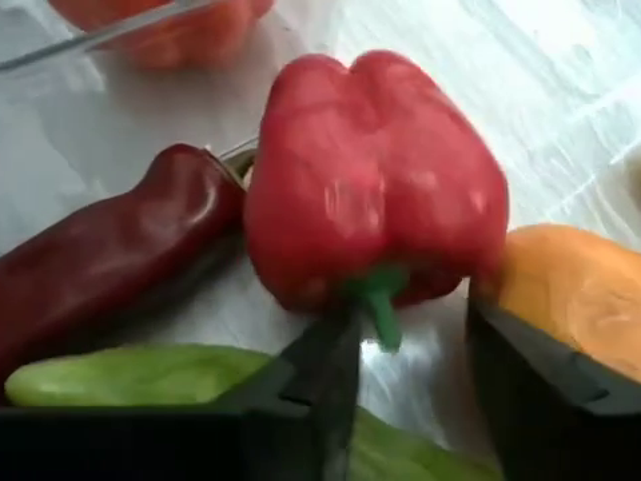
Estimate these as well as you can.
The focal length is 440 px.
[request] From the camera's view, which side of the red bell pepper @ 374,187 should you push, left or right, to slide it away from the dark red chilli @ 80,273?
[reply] left
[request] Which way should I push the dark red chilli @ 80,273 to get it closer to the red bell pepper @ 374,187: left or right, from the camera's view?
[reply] right
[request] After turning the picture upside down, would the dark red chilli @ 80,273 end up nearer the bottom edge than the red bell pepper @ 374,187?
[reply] no
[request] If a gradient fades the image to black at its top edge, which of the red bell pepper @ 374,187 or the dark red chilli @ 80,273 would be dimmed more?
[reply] the red bell pepper
